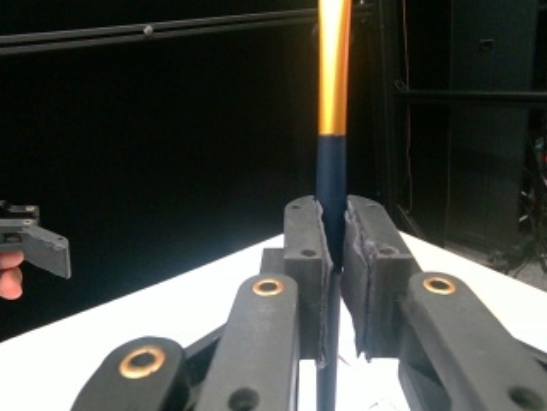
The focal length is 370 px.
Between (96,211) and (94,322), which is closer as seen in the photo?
(94,322)

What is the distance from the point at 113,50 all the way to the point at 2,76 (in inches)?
9.29

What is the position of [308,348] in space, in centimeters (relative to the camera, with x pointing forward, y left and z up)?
(7.6, -0.7, -3.0)

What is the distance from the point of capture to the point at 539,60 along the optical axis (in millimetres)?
1479

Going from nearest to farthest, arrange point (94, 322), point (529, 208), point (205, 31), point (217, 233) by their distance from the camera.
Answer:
point (94, 322), point (205, 31), point (217, 233), point (529, 208)

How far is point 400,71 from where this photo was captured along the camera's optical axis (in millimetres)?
1360

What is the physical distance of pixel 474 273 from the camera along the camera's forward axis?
437 millimetres

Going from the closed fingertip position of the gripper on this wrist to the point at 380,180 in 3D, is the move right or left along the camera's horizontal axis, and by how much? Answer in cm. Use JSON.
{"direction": "right", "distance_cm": 37.8}

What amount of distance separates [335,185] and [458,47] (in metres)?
1.619

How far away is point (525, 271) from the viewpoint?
1.467m

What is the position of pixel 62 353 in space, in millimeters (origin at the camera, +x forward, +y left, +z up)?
(399, 218, -154)

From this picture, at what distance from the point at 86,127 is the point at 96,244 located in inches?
11.80

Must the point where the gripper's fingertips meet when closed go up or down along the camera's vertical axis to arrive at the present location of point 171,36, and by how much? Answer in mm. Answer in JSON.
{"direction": "up", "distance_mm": 431}

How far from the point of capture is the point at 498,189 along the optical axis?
1.431 meters

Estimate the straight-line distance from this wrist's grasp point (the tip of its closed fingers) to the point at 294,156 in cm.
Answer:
109.7

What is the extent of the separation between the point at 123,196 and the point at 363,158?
30.59 inches

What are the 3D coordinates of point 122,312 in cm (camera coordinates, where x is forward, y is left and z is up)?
(44.9, 17.7, -12.6)

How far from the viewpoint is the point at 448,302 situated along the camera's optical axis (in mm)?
61

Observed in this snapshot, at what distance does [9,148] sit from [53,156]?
0.086 m

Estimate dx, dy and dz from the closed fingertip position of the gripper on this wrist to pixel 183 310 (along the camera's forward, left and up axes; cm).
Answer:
(32.2, 11.8, -11.4)

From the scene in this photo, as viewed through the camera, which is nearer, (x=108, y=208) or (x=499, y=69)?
(x=108, y=208)

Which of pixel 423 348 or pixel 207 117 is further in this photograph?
pixel 207 117

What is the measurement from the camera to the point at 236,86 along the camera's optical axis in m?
1.059

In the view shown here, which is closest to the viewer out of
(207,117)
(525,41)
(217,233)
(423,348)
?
(423,348)

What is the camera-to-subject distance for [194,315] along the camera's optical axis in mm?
422

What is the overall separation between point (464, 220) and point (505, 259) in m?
0.225

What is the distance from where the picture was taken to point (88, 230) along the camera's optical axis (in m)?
0.989
